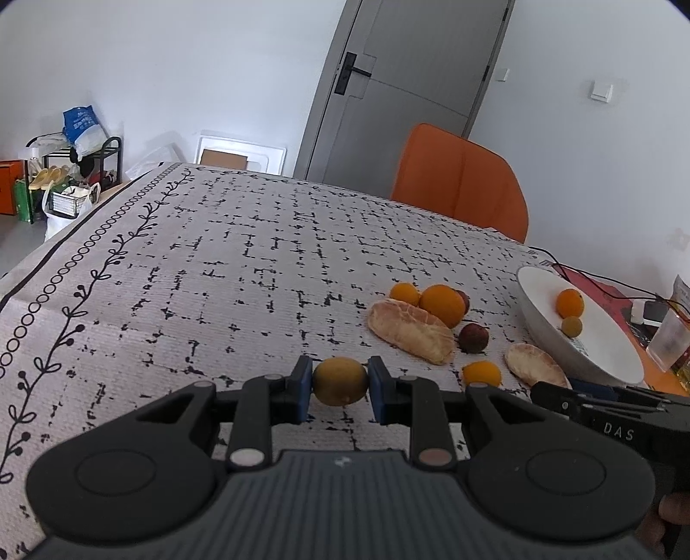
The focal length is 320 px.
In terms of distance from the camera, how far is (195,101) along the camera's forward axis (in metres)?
1.313

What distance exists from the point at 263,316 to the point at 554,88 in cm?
152.4

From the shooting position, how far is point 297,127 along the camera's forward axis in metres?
1.497

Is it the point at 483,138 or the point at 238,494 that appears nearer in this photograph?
the point at 238,494

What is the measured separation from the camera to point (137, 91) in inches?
46.95

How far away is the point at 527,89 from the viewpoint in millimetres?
1134

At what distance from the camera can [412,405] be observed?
0.279ft

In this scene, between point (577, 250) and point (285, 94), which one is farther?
point (285, 94)

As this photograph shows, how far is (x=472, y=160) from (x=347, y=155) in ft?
3.073

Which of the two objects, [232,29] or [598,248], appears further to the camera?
[232,29]

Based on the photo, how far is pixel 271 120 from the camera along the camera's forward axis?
145.4 cm

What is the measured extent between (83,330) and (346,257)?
23.0cm

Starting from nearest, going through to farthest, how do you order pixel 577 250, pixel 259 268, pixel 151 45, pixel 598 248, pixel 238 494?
pixel 238 494
pixel 259 268
pixel 598 248
pixel 577 250
pixel 151 45

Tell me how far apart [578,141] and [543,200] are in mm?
300

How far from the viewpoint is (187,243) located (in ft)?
0.819

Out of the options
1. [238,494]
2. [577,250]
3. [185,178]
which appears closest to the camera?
[238,494]

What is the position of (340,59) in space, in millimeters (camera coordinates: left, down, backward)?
(8, -1131, -1299)

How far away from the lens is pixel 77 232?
8.34 inches

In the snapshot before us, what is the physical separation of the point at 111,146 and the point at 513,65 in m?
2.185

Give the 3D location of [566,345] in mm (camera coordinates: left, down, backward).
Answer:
(-198, 51, -229)

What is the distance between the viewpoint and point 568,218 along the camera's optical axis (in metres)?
0.954

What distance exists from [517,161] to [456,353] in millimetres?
1381

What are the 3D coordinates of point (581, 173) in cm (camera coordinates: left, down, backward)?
(-88.2, -42.0, -88.4)
